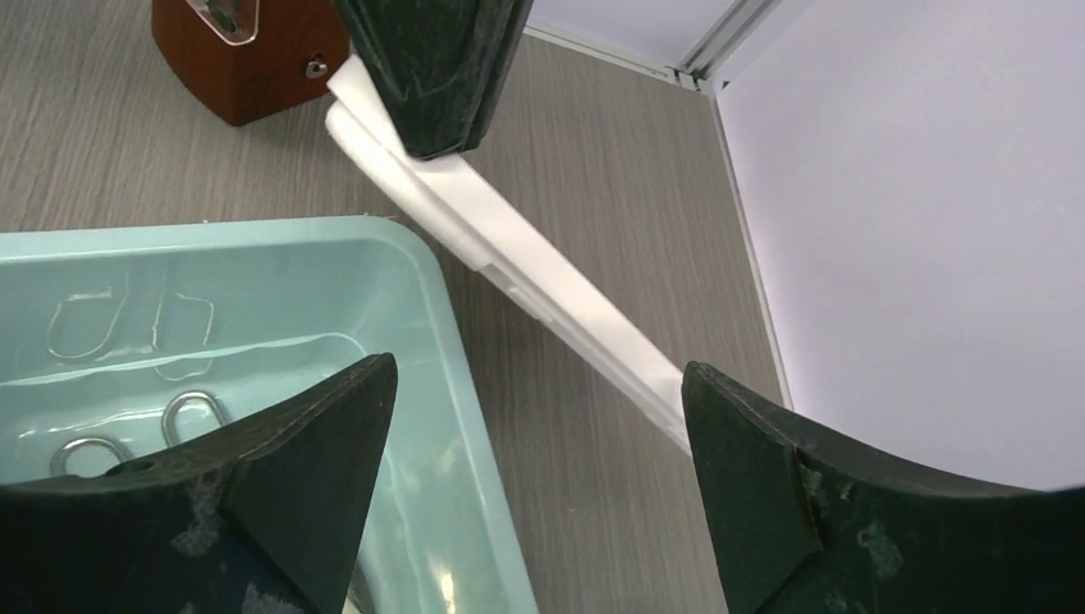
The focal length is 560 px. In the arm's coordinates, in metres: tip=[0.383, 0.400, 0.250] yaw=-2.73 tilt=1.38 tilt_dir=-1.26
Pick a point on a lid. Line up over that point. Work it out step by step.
Lid: pixel (439, 191)
Going straight down, the gripper lands at: (363, 490)
Error right in the picture ~ -0.039 m (as if seen from straight overhead; perspective puts the point's pixel right of the landing spot)
Error up in the picture ~ 0.026 m
Picture right, in the arm's axes = (cos(yaw), sin(yaw)) = (cos(-2.73), sin(-2.73)) = (-0.916, -0.400)
Picture up, in the arm's axes = (-sin(yaw), cos(yaw)) = (0.400, -0.916)
Move = error right * picture right + error up * picture up = -0.039 * (-0.916, -0.400) + 0.026 * (0.400, -0.916) = (0.046, -0.008) m
Goal = tip + move = (0.383, 0.400) + (0.046, -0.008) = (0.429, 0.392) m
Distance to move = sqrt(0.046**2 + (-0.008)**2) = 0.047 m
Lined up before moving (within 0.02 m)? 0.047 >= 0.02, so no
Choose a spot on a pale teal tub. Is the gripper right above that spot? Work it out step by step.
Pale teal tub: pixel (232, 310)
Going straight down, the gripper lands at: (363, 490)
Error right in the picture ~ -0.087 m
Error up in the picture ~ 0.062 m
Picture right, in the arm's axes = (cos(yaw), sin(yaw)) = (cos(-2.73), sin(-2.73)) = (-0.916, -0.400)
Picture up, in the arm's axes = (-sin(yaw), cos(yaw)) = (0.400, -0.916)
Move = error right * picture right + error up * picture up = -0.087 * (-0.916, -0.400) + 0.062 * (0.400, -0.916) = (0.104, -0.022) m
Goal = tip + move = (0.383, 0.400) + (0.104, -0.022) = (0.487, 0.378) m
Distance to move = sqrt(0.104**2 + (-0.022)**2) = 0.106 m
Lined up (within 0.02 m)? 0.106 >= 0.02, so no
